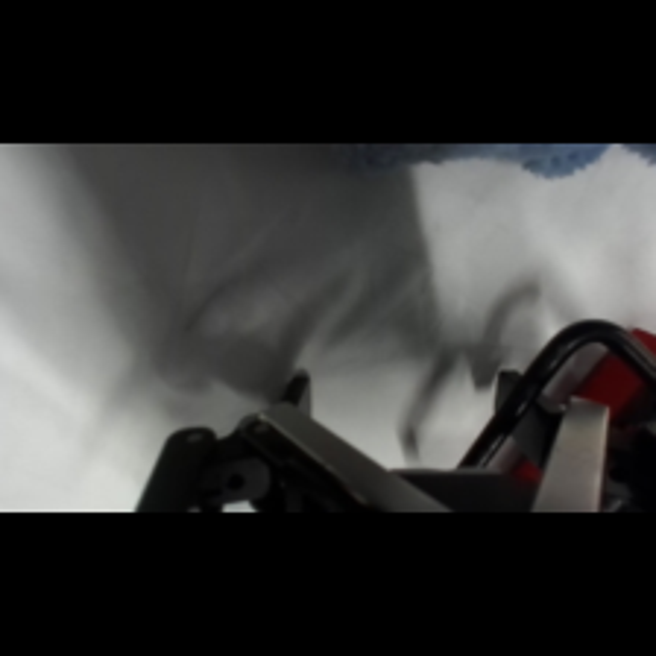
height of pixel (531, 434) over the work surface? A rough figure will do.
About 4 centimeters
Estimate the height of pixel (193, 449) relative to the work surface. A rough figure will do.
About 5 centimeters
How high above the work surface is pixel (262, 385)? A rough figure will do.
About 0 centimeters
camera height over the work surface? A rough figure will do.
About 13 centimeters
